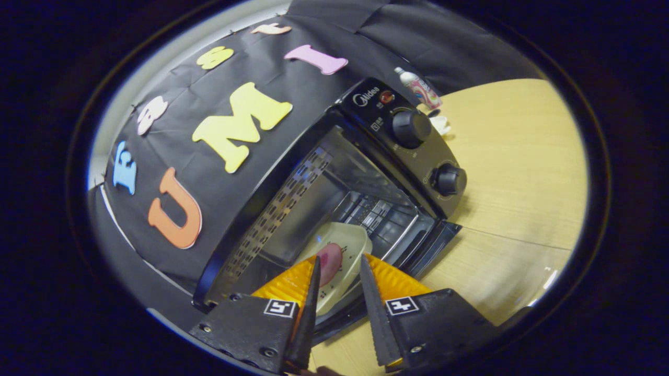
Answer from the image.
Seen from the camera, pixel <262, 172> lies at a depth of 53.0 centimeters.
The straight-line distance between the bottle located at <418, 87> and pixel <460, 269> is 53.1 centimeters.
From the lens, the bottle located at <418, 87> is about 37.1 centimeters away.
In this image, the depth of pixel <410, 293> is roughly 7.1 centimeters.
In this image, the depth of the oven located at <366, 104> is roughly 11.3 centimeters.
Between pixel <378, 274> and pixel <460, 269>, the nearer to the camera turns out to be pixel <378, 274>.
